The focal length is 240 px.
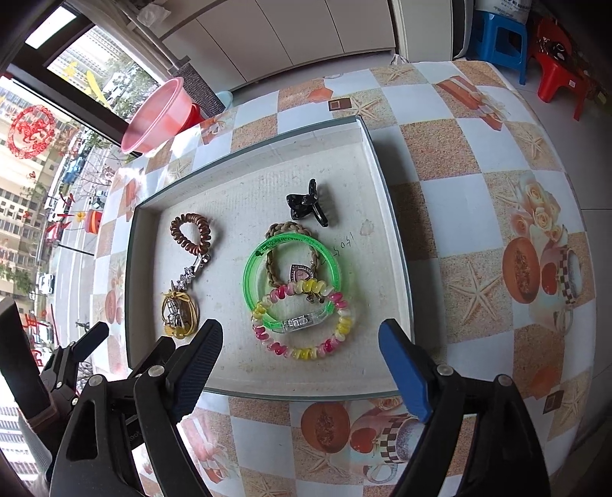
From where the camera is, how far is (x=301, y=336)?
17.5 centimetres

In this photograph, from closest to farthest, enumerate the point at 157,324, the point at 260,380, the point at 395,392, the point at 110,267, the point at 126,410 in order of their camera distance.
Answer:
the point at 126,410 < the point at 395,392 < the point at 260,380 < the point at 157,324 < the point at 110,267

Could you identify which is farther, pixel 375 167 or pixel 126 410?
pixel 375 167

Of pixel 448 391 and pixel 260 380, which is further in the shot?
pixel 260 380

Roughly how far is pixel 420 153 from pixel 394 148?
0.97 inches

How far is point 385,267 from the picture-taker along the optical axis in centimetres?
16.5

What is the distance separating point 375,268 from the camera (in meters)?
0.167

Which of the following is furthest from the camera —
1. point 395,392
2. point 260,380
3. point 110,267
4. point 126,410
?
point 110,267

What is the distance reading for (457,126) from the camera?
15.9cm

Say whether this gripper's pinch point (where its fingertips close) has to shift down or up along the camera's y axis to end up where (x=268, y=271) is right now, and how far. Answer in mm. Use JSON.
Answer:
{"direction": "up", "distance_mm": 28}

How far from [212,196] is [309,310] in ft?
0.534

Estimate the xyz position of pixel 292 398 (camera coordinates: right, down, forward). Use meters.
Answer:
(-0.005, 0.091, 0.137)

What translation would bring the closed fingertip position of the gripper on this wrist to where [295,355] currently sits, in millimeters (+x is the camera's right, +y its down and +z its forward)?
(-5, 35, 39)

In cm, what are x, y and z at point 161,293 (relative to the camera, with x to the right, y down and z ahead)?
(-16.3, 3.8, 24.1)

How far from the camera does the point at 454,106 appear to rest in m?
0.164

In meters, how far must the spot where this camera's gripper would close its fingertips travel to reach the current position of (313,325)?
0.035

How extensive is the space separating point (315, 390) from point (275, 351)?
0.140 ft

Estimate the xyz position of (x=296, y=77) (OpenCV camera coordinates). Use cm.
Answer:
(-2.0, -100.4, 100.0)

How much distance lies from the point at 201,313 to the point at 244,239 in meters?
0.083

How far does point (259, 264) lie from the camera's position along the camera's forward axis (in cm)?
18.7

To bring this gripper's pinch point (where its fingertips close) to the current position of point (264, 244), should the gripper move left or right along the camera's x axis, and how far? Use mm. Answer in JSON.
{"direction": "left", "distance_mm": 28}

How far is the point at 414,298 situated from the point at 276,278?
0.352 ft

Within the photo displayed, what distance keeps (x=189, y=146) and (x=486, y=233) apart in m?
0.374

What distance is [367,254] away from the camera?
171mm

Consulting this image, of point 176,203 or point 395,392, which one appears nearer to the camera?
point 395,392

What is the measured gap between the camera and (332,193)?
0.625ft

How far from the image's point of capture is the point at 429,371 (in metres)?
0.070
